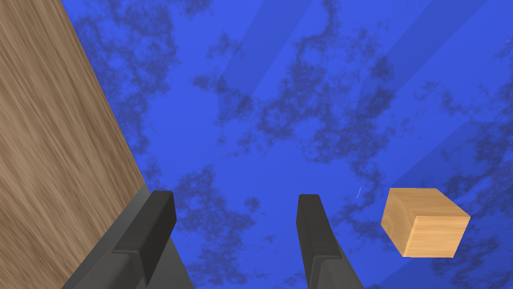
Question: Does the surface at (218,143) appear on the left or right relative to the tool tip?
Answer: Going by the photo, left.

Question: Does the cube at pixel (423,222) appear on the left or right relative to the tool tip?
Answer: Going by the photo, right.

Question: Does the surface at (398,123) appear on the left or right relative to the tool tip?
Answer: Going by the photo, right.

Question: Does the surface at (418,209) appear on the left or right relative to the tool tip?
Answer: Going by the photo, right.

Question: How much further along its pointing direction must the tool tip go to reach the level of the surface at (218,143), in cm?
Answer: Approximately 3 centimetres.

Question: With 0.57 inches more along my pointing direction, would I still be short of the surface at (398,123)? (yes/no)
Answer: yes

